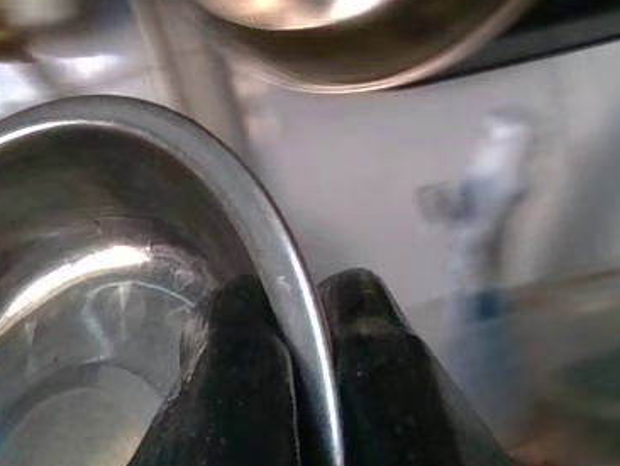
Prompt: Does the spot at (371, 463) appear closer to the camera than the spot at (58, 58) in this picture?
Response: yes

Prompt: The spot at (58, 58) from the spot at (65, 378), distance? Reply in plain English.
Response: Best guess: 405 mm.

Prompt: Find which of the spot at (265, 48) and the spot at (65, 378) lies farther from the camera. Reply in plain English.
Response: The farther one is the spot at (265, 48).

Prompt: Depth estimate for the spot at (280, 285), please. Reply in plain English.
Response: 81 mm, roughly.

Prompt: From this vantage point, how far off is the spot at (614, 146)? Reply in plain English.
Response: About 409 mm.

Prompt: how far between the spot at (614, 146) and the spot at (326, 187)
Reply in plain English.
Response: About 171 mm, straight-line.

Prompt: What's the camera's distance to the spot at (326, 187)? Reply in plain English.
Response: I'd say 459 mm.

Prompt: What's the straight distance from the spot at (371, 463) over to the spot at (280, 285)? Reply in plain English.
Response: I get 25 mm.

